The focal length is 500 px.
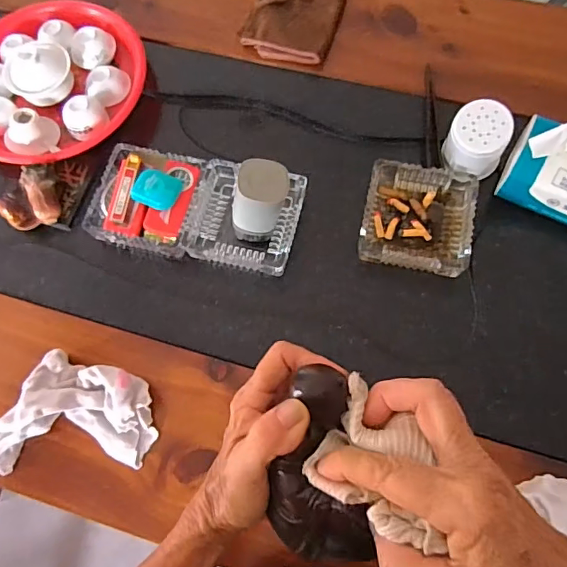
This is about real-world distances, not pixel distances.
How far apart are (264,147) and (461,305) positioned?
0.309 meters

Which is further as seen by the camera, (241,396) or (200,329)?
(200,329)

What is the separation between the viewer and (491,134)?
53.4 cm

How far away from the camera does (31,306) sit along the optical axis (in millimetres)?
590

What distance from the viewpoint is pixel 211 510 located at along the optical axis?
29.9cm

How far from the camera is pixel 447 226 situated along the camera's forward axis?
58.2 cm

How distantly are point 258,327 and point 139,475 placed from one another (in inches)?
7.68

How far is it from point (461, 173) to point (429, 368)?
0.228 meters

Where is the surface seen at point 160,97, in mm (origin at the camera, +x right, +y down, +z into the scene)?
(-171, -258, 693)

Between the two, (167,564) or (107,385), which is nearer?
(167,564)

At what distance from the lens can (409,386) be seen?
26.4cm

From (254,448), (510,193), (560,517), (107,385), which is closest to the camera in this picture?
(254,448)

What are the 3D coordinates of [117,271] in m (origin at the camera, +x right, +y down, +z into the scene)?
(-0.203, -0.015, 0.610)

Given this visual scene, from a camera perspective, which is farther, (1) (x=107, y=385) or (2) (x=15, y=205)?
(2) (x=15, y=205)

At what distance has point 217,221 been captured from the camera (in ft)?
2.009

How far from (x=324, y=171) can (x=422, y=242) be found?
0.152 metres

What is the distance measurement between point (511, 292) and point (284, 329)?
0.839 feet

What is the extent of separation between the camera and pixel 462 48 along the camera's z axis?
2.192 feet

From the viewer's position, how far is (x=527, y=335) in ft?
1.770

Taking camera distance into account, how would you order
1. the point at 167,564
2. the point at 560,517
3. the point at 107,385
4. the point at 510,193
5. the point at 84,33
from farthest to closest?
the point at 84,33
the point at 510,193
the point at 107,385
the point at 560,517
the point at 167,564

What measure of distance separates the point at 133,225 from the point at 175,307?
107mm

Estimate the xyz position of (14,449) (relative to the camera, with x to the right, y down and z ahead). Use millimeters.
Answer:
(-282, 175, 525)

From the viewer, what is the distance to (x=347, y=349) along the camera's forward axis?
1.771ft
